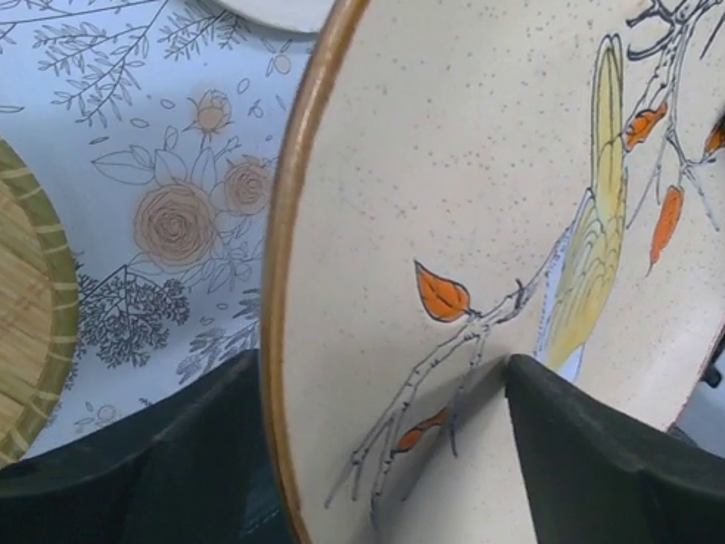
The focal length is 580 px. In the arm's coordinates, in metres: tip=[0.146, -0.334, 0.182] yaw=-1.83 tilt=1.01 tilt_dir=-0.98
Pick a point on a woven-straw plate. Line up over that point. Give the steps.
Woven-straw plate: pixel (5, 283)
Where the gripper would land: (385, 367)
Gap right in the image ≈ -0.051 m
Gap up in the image ≈ 0.010 m
Image right, in the arm's axes = (cos(yaw), sin(yaw)) = (cos(-1.83), sin(-1.83)) = (-0.256, -0.967)
Image up, in the arm's axes = (-sin(yaw), cos(yaw)) = (0.967, -0.256)
Move = gap right × image right + gap up × image up = -0.051 × (-0.256, -0.967) + 0.010 × (0.967, -0.256) = (0.023, 0.047) m
Goal = tip + move = (0.146, -0.334) + (0.023, 0.047) = (0.169, -0.287) m
Length of the move = √(0.023² + 0.047²) = 0.052 m
Lined up to begin with (within 0.02 m)? 0.052 ≥ 0.02, so no
